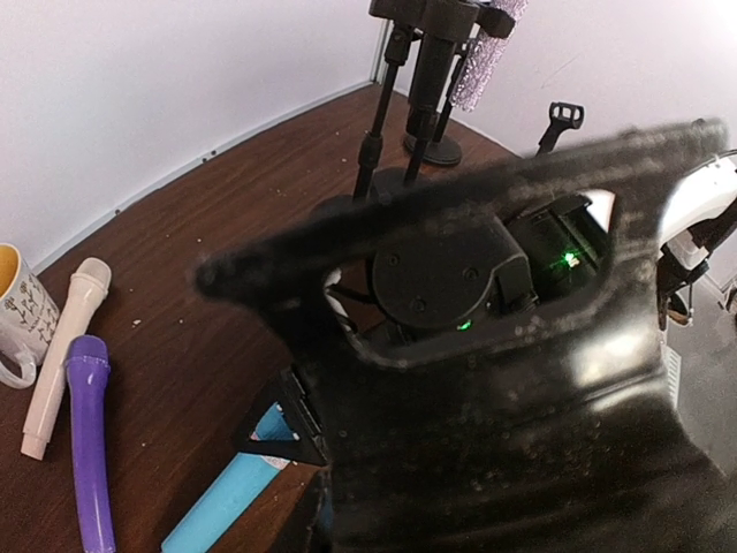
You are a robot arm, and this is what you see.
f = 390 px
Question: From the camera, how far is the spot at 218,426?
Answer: That's 34.0 centimeters.

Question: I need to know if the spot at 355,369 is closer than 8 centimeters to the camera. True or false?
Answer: True

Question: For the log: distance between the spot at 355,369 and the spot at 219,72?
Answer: Straight line: 61.8 centimeters.

